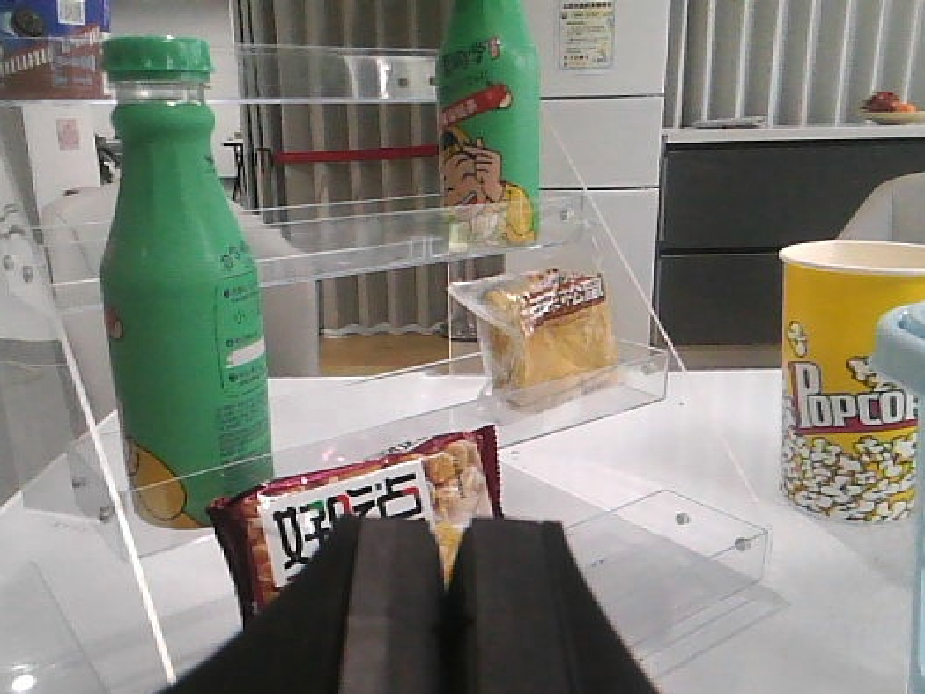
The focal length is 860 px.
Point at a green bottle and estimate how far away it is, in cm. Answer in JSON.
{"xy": [182, 300], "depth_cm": 35.3}
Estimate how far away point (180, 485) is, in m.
0.369
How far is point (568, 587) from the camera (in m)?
0.098
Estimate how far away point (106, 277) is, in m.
0.361
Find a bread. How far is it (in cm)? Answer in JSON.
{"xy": [547, 328], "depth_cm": 49.7}
